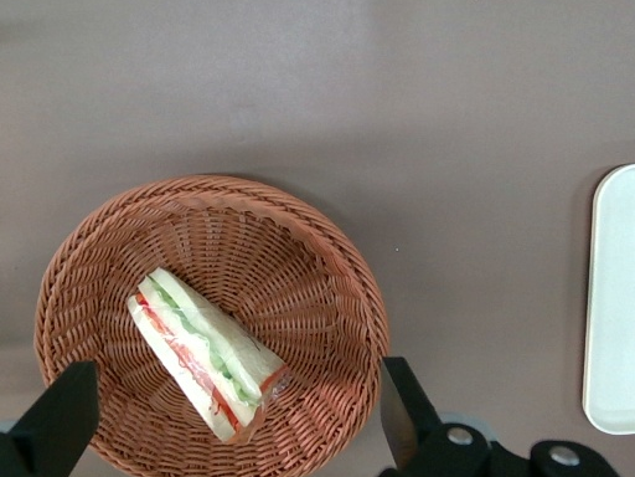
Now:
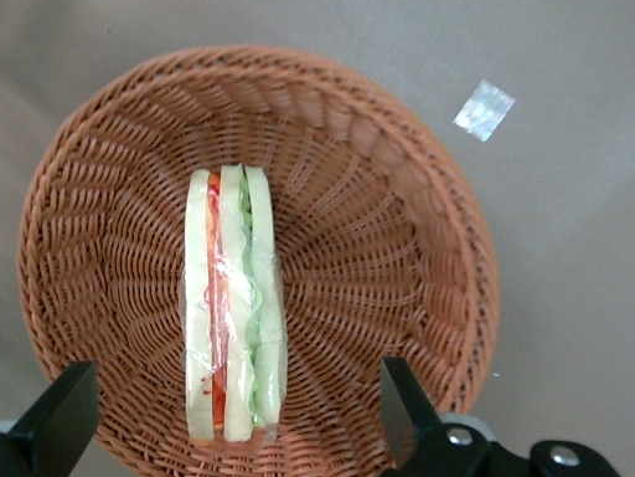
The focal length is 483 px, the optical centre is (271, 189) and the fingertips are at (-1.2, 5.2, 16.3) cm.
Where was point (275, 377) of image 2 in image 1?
[245, 373]
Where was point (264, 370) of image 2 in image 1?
[236, 374]
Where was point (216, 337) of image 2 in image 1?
[199, 380]
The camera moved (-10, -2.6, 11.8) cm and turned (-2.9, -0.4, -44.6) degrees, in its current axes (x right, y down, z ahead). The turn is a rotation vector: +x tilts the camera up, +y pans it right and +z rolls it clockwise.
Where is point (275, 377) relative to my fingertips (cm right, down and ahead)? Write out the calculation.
In image 1: (245, 373)
Lens distortion: small
Corrected for the turn = (245, 373) rotated by (2.9, 0.4, 44.6) degrees = (138, 279)
Disparity in x = 138 − 275 = -137 px
Pixels from centre = 138 − 271 = -133 px
Depth = (focal length × move right − pixels from centre × move ahead) / disparity = (483 × (-10) − (-133) × 11.8) / (-137) = (-4830 − (-1569.4)) / (-137) = -3260.6 / (-137) = 23.8 cm
Right of the camera = (x − centre x) × depth / focal length = (275 − 271) × 23.8 / 483 = 0.2 cm
Down from the camera = (y − centre y) × depth / focal length = (377 − 189) × 23.8 / 483 = 9.3 cm
From the fingertips = (right, down, depth) − fingertips = (0.2, 9.3, 23.8) − (-1.2, 5.2, 16.3) = (1.4, 4.1, 7.5) cm
If I closed now, would that point be between the fingertips? no
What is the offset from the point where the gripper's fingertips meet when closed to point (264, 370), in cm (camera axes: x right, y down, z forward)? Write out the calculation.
In image 1: (236, 374)
Lens distortion: small
Corrected for the turn = (236, 374) rotated by (2.9, 0.4, 44.6) degrees = (131, 274)
Disparity in x = 131 − 264 = -133 px
Pixels from centre = 131 − 271 = -140 px
Depth = (focal length × move right − pixels from centre × move ahead) / disparity = (483 × (-10) − (-140) × 11.8) / (-133) = (-4830 − (-1652)) / (-133) = -3178 / (-133) = 23.9 cm
Right of the camera = (x − centre x) × depth / focal length = (264 − 271) × 23.9 / 483 = -0.3 cm
Down from the camera = (y − centre y) × depth / focal length = (370 − 189) × 23.9 / 483 = 9.0 cm
From the fingertips = (right, down, depth) − fingertips = (-0.3, 9.0, 23.9) − (-1.2, 5.2, 16.3) = (0.9, 3.8, 7.6) cm
If I closed now, would that point be between the fingertips? no
